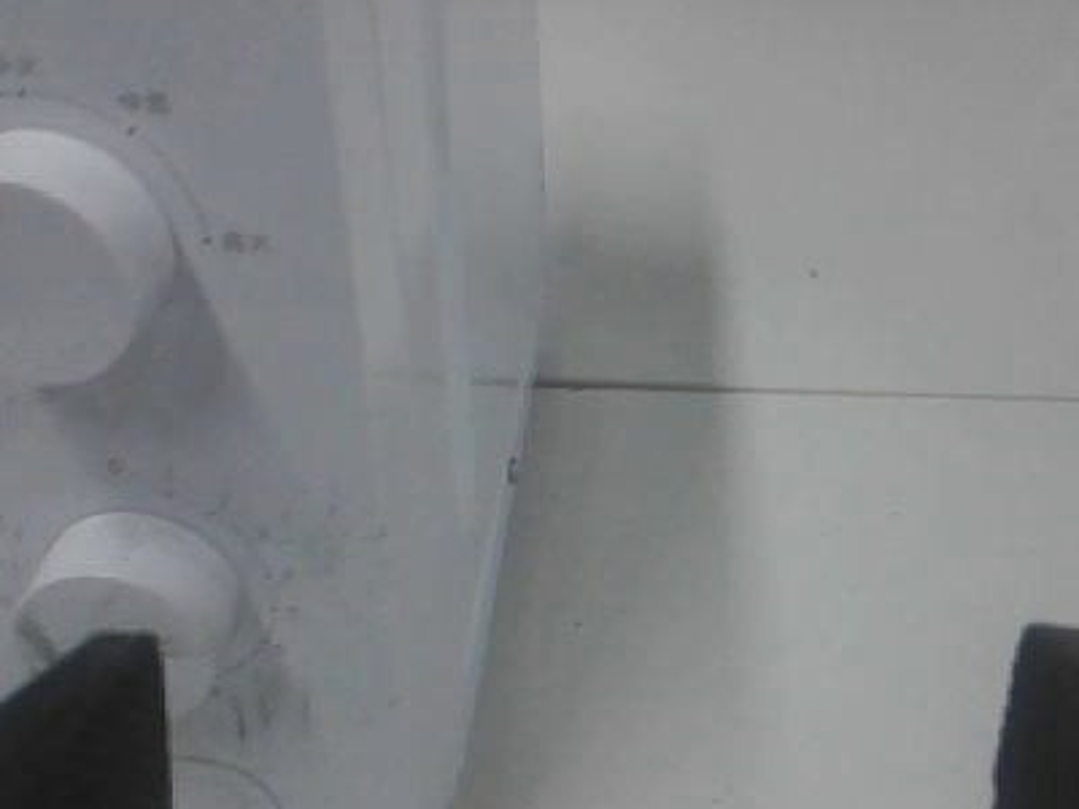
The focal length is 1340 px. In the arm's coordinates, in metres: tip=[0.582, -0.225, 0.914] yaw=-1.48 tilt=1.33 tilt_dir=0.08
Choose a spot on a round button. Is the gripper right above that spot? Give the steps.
Round button: pixel (33, 252)
Going straight down, the gripper lands: below the picture
Gap right in the picture ≈ -0.078 m
Gap up in the picture ≈ 0.093 m
Picture right, in the arm's axes = (cos(yaw), sin(yaw)) = (cos(-1.48), sin(-1.48)) = (0.091, -0.996)
Picture up, in the arm's axes = (-sin(yaw), cos(yaw)) = (0.996, 0.091)
Move = gap right × picture right + gap up × picture up = -0.078 × (0.091, -0.996) + 0.093 × (0.996, 0.091) = (0.086, 0.086) m
New position = tip + move = (0.582, -0.225) + (0.086, 0.086) = (0.668, -0.139) m
Distance to move = √(0.086² + 0.086²) = 0.122 m
Lined up (within 0.02 m)? 0.122 ≥ 0.02, so no
